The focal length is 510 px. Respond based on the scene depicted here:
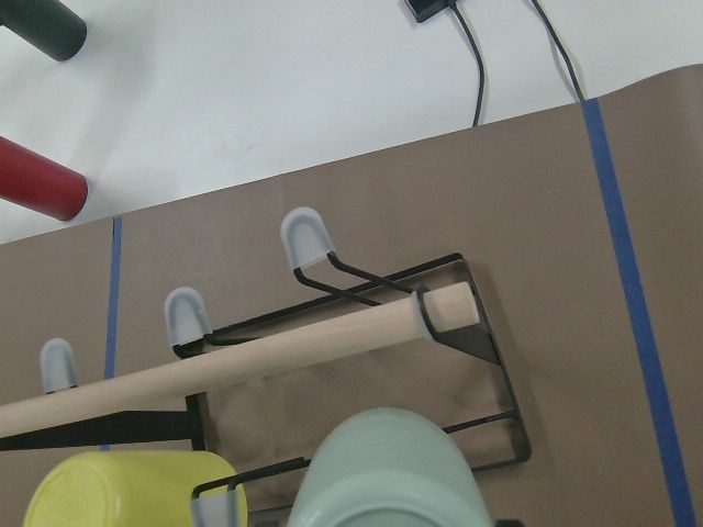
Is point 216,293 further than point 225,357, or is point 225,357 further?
point 216,293

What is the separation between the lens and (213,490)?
258 millimetres

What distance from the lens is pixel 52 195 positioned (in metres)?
0.60

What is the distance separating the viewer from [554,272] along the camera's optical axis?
1.062 feet

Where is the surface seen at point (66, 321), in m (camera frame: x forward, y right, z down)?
(0.463, -0.259, 0.051)

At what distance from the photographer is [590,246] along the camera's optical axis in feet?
1.05

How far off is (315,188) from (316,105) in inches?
7.12

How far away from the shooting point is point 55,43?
0.69 metres

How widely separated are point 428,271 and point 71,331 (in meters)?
0.33

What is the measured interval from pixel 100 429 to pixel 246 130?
14.82 inches

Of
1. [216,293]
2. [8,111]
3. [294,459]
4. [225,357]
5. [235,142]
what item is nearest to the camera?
[225,357]

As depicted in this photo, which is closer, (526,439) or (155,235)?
(526,439)

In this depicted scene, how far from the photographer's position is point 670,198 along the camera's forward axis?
30.8 centimetres

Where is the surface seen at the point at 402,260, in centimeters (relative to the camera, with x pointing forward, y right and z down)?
(36.2, 3.6, -0.3)

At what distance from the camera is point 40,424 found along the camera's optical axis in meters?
0.22

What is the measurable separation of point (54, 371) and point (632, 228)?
0.33m

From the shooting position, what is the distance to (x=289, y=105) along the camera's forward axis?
558 millimetres

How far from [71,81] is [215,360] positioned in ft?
2.23

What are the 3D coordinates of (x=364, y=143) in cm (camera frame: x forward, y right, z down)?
(51.3, 1.3, -12.3)

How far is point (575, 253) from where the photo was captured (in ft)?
1.05

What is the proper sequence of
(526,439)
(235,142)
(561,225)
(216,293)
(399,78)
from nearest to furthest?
1. (526,439)
2. (561,225)
3. (216,293)
4. (399,78)
5. (235,142)

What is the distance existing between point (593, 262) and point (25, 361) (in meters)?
0.49

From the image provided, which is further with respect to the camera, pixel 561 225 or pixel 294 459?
pixel 294 459
